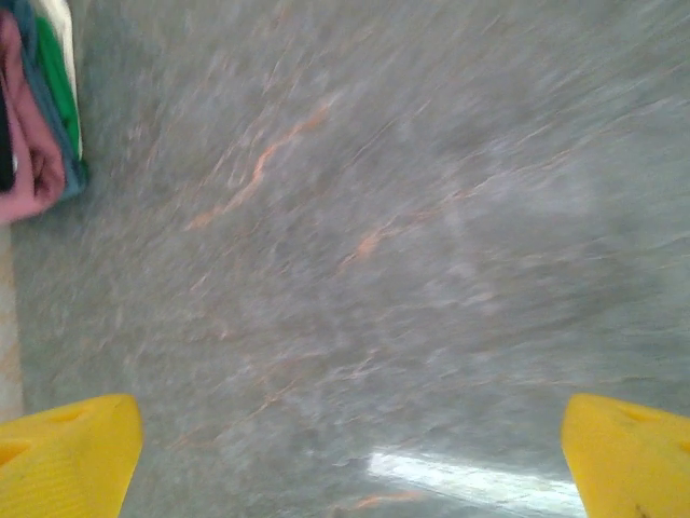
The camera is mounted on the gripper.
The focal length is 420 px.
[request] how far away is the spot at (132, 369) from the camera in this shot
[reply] 43.1 centimetres
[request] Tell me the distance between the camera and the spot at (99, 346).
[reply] 46.1 centimetres
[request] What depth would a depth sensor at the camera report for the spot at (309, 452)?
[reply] 31.8 centimetres
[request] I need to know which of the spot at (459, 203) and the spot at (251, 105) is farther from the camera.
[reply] the spot at (251, 105)
